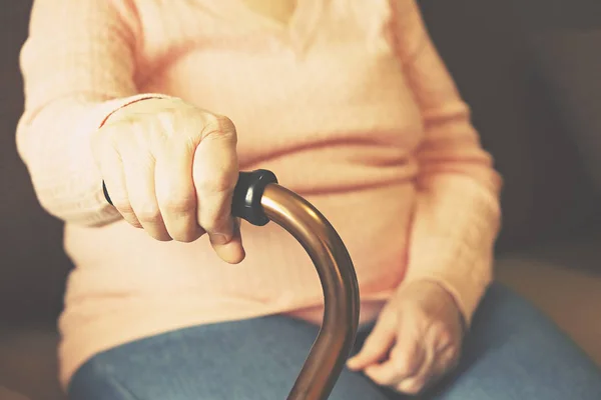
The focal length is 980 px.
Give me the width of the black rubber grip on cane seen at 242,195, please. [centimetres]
Around 2.9 centimetres.
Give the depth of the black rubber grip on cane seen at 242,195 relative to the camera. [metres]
Around 0.622 metres.
